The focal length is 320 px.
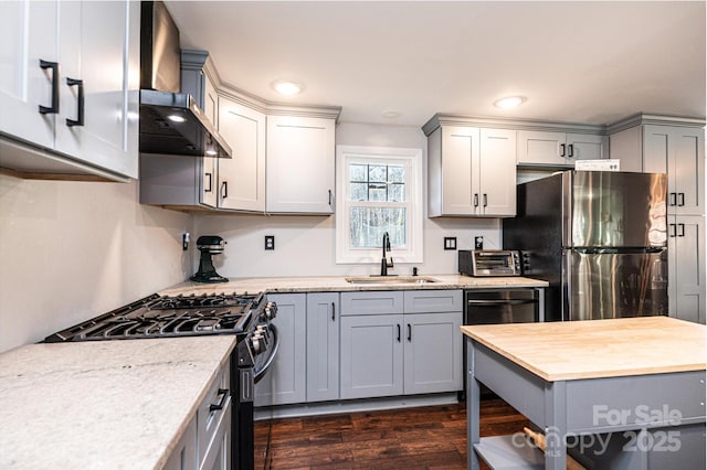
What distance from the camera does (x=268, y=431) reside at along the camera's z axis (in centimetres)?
167

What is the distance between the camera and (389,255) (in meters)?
2.97

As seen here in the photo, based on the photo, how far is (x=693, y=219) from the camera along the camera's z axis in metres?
2.79

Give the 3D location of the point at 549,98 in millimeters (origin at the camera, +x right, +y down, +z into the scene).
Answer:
(1466, -1020, 2418)

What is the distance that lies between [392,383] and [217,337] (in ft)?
5.14

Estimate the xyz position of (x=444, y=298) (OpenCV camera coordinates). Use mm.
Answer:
(670, 467, 2377)

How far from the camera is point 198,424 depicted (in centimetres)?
80

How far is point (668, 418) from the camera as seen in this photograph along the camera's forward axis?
1.07 meters

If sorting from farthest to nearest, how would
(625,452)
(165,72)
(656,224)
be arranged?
(656,224) > (165,72) > (625,452)

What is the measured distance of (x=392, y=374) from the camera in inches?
91.3

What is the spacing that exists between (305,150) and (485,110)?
151cm

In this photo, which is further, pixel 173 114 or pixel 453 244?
pixel 453 244

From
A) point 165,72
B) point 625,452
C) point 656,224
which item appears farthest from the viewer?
point 656,224

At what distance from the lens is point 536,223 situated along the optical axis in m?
2.66

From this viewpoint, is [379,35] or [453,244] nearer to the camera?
[379,35]

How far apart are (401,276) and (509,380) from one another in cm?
173

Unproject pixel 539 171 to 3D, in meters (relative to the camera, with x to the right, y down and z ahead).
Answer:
(1.79, -0.61, 3.10)

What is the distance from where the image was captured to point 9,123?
569 mm

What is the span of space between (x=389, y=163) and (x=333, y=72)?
3.76ft

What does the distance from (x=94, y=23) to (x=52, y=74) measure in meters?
0.27

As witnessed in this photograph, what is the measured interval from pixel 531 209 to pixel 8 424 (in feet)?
10.1

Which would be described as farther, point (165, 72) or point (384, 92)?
point (384, 92)

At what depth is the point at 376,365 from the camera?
230 centimetres
